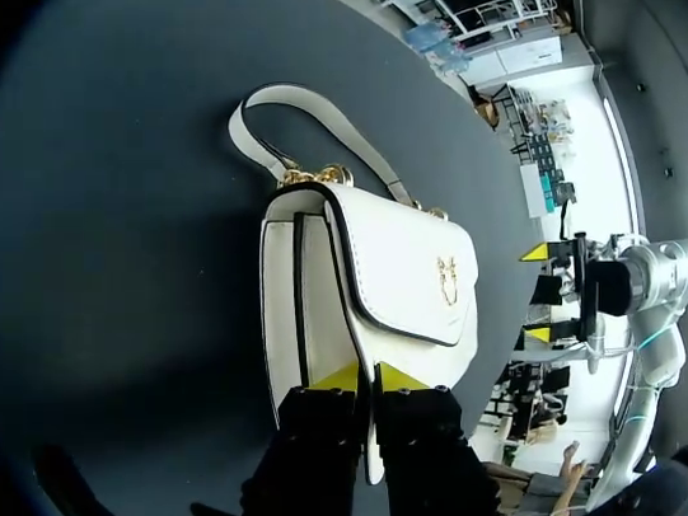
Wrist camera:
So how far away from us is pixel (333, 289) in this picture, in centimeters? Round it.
12 cm.
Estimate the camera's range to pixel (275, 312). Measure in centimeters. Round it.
13 cm.
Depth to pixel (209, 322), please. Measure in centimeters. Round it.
13 cm.
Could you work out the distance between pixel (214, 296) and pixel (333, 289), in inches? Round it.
3 in.
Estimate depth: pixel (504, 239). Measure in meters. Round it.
0.62 m.
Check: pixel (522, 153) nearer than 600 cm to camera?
Yes.
